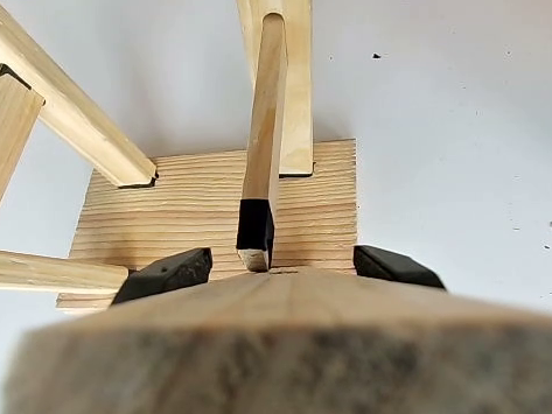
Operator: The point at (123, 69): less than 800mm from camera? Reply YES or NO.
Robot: YES
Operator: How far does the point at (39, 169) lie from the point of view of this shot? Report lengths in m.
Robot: It's about 0.354m away.
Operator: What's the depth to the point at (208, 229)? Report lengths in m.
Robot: 0.220m.
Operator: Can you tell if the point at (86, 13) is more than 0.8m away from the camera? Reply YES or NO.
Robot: NO
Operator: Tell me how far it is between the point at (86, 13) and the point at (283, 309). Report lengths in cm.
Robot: approx 51.5cm
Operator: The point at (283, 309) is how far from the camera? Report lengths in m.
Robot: It's 0.064m away.
